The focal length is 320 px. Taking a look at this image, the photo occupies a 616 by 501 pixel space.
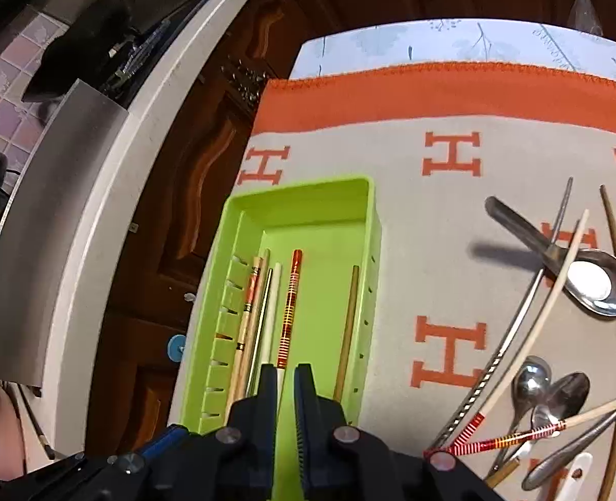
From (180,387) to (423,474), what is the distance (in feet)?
0.80

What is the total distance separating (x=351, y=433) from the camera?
0.247 ft

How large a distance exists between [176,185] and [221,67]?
214 millimetres

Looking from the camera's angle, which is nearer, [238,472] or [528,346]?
[238,472]

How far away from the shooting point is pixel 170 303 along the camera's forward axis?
357 millimetres

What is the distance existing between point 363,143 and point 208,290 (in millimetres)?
176

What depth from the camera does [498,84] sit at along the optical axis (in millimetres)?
222

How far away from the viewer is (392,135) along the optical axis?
25.1 cm

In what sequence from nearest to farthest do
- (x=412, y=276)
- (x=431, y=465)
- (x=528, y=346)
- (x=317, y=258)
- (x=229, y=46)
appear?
(x=431, y=465) < (x=528, y=346) < (x=412, y=276) < (x=317, y=258) < (x=229, y=46)

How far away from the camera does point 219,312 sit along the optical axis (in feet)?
0.73

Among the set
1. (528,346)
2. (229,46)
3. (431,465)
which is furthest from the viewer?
(229,46)

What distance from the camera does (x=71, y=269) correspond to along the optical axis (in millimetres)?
254

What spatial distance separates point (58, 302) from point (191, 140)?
0.26 meters

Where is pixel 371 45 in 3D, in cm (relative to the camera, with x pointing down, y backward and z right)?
(-25.5, -32.4, 8.2)

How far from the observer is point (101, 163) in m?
0.31

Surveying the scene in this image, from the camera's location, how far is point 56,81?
0.40m

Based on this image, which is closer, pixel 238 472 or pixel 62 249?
pixel 238 472

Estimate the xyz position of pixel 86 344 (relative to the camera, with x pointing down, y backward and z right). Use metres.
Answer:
(0.084, -0.236, -0.211)

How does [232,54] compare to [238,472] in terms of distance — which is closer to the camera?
[238,472]

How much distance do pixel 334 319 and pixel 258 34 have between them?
569mm

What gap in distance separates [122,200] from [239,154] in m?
0.23

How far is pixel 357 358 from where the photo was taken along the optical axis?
162mm

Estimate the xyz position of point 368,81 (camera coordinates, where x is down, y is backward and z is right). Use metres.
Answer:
(-0.175, -0.287, 0.064)
